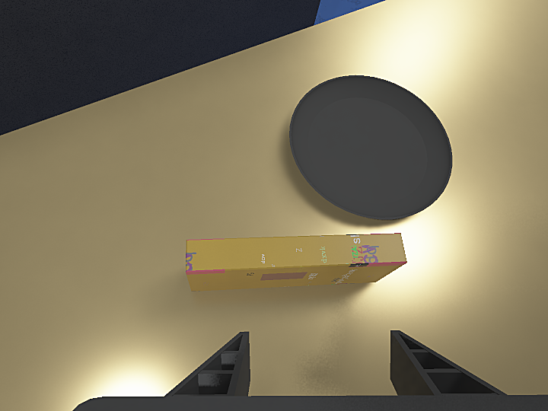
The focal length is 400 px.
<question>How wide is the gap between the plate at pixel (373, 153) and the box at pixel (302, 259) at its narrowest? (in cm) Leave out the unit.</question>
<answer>2.9</answer>
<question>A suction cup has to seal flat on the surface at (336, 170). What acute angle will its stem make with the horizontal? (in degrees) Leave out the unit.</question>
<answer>90</answer>
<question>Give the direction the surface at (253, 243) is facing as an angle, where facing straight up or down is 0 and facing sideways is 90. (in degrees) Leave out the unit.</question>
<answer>0</answer>
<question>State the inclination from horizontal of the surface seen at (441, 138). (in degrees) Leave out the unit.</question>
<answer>38</answer>
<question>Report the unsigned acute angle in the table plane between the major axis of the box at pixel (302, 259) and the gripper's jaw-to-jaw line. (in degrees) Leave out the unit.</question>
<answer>4</answer>
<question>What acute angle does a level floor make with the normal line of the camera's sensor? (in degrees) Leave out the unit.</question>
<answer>65</answer>
